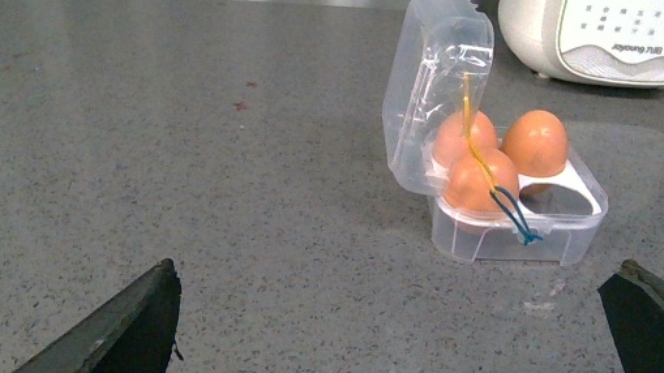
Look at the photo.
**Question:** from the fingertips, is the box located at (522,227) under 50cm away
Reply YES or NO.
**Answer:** YES.

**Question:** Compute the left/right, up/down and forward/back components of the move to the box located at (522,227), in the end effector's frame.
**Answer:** 8.9cm to the right / 10.0cm down / 15.3cm forward.

